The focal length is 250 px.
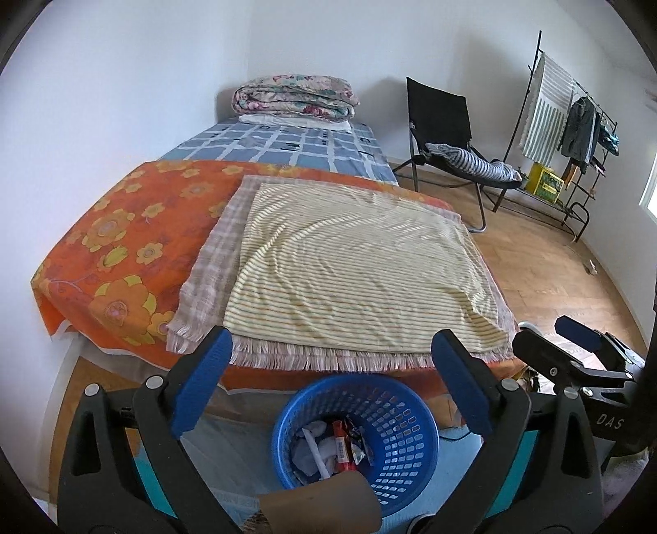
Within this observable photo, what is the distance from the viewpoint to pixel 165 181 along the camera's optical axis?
64.2 cm

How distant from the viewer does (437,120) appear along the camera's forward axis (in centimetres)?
148.6

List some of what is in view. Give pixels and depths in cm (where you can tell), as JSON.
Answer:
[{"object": "brown cardboard tube", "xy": [320, 505]}, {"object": "bed", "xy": [102, 254]}, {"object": "blue basket", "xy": [404, 464], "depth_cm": 32.8}]

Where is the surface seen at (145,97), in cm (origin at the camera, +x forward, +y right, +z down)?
(61.9, -70.1, -61.5)

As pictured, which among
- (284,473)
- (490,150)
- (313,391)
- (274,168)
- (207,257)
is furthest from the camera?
(490,150)

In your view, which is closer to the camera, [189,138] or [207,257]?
[207,257]

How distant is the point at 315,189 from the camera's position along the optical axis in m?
0.657

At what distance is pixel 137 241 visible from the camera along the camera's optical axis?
44.0 cm

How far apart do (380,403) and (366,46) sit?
2.125 m

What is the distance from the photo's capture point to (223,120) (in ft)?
4.493

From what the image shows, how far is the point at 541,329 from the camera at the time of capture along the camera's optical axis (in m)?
0.836

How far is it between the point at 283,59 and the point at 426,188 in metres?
1.473

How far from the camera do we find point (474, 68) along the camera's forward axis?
1.373 meters

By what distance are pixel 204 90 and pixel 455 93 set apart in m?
1.831

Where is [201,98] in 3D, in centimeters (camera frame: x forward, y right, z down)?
(103.7, -69.0, -86.5)

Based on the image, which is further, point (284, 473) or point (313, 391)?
point (313, 391)

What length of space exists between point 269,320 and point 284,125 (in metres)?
1.326

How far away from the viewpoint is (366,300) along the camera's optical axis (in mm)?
415
